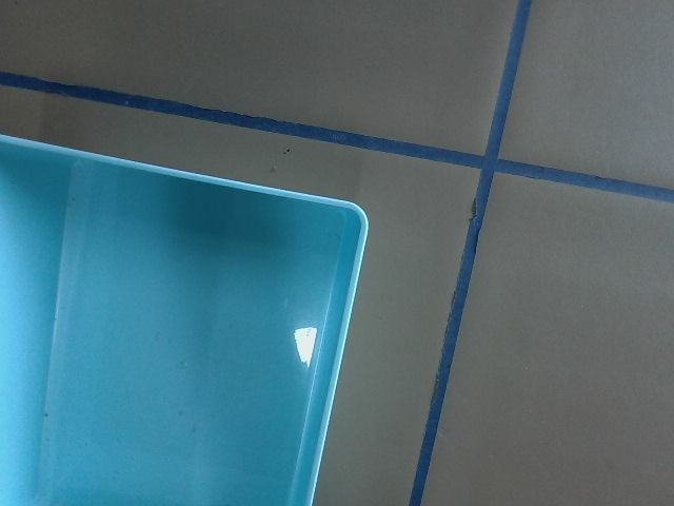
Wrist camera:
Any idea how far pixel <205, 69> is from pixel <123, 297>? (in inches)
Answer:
The actual distance between pixel <205, 69> and pixel <123, 297> is close to 8 inches.
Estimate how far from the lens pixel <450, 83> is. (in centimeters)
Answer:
The range from the camera to pixel <450, 83> is 38 centimeters.
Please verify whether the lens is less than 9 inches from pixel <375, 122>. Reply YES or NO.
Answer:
NO.
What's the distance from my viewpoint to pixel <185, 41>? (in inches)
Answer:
From where the picture was taken, pixel <185, 41> is about 15 inches away.
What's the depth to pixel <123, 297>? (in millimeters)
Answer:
Pixel <123, 297> sits 405 millimeters from the camera.
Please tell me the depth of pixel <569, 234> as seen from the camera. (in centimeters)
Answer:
In camera coordinates, pixel <569, 234> has a depth of 40 centimeters.
